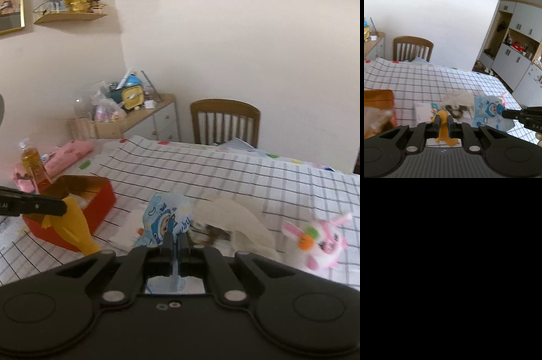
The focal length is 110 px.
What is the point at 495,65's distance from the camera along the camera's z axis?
2679 mm

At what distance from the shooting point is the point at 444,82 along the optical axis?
21.84 inches

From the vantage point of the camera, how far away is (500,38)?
103.22 inches

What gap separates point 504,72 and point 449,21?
189.9cm

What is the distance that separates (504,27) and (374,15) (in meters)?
3.17

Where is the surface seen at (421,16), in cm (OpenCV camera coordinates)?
(-32.2, -79.6, 93.2)

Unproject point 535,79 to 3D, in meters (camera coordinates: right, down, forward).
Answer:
(1.634, -0.203, 1.654)

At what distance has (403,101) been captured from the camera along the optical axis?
0.38 m

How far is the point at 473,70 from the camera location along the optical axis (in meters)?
2.71

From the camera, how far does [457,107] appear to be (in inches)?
16.27

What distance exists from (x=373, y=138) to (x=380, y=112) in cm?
23.8

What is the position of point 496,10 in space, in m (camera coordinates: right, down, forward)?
(1.329, -2.297, 2.310)

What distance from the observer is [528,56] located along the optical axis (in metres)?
1.83

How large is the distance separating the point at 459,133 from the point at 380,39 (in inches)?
42.87

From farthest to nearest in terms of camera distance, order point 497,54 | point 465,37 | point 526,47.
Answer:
point 497,54 → point 526,47 → point 465,37

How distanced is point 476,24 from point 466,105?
47.30 inches

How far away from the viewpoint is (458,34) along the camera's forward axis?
1.22 meters

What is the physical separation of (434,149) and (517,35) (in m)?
3.06

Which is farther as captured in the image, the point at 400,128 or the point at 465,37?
the point at 465,37

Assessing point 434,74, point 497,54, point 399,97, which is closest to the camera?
point 399,97

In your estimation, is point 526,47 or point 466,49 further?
point 526,47

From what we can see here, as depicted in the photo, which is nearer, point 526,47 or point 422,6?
point 422,6

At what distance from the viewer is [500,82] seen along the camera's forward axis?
2.644 ft
